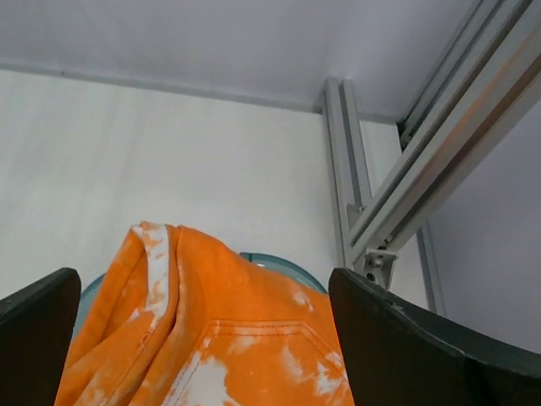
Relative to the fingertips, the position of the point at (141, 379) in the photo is lower.
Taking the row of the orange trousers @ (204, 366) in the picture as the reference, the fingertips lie above it.
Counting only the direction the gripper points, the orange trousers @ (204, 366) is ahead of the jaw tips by 2 centimetres.
